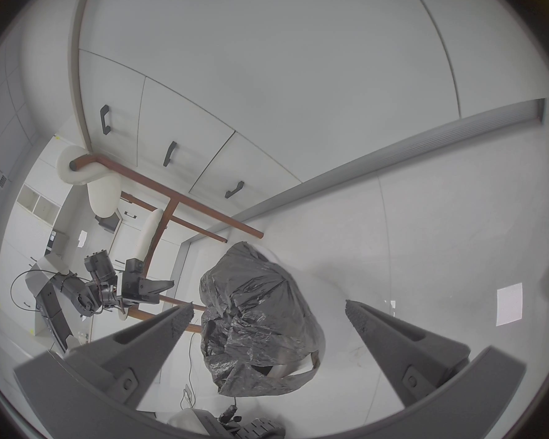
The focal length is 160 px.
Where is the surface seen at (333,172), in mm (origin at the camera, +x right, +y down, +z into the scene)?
(167, -134, 433)

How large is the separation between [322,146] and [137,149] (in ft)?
1.711

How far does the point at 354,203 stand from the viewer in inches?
16.11

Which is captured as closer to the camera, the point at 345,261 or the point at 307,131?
the point at 307,131

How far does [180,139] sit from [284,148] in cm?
25.6

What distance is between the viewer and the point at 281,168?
15.49 inches

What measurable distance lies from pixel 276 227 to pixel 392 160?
0.445 meters

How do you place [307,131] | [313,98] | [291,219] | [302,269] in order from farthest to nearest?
[291,219]
[302,269]
[307,131]
[313,98]

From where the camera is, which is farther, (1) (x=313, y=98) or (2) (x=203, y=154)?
(2) (x=203, y=154)

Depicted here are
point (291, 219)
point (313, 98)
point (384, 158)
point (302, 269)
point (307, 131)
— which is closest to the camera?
point (313, 98)

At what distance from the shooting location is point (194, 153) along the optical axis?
37.8cm

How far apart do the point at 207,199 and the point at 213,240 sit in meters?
0.564

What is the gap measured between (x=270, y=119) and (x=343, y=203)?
297 mm

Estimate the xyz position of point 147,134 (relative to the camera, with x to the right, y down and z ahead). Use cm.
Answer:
(-32.8, -22.6, 31.8)

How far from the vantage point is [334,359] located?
0.267m

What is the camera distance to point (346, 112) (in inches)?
9.27

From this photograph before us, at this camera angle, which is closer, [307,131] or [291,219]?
[307,131]

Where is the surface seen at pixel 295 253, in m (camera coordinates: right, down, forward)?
(0.067, 0.107, 0.491)

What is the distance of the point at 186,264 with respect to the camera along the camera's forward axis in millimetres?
1439

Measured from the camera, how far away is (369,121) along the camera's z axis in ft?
0.784

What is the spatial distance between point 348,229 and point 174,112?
1.613 feet

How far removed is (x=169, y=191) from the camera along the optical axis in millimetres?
445

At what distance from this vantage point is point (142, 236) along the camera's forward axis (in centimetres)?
35.6
